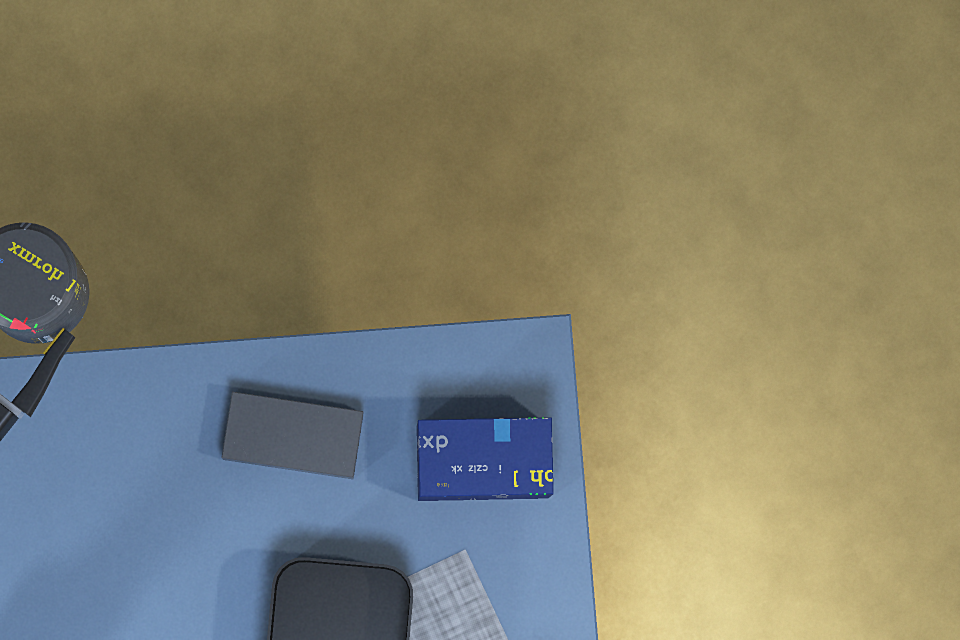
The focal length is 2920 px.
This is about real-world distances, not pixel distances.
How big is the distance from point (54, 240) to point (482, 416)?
50.6 cm

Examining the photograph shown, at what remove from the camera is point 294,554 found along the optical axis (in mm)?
2560

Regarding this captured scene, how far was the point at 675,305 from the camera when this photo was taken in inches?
133.47

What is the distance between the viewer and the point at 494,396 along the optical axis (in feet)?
8.471

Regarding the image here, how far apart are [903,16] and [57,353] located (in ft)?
4.873

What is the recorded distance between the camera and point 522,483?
8.192ft

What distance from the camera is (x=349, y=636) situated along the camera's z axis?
2549 mm

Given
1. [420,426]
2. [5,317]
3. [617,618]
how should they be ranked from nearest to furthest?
[5,317], [420,426], [617,618]

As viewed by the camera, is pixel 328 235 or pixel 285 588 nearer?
pixel 285 588

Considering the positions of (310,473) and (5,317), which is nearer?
(5,317)

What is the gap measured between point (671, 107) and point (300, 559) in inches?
43.03

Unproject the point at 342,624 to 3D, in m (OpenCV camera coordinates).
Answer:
(-0.120, 0.266, 2.550)

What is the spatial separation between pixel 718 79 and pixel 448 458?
3.457 feet

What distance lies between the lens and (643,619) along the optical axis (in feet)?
10.985

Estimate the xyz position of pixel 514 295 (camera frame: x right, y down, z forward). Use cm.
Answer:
(4.0, -2.8, 338.4)

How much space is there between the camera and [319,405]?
254.6cm

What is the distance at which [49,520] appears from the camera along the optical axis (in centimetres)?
255.5

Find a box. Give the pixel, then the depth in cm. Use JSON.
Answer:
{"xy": [484, 459], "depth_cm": 249.8}
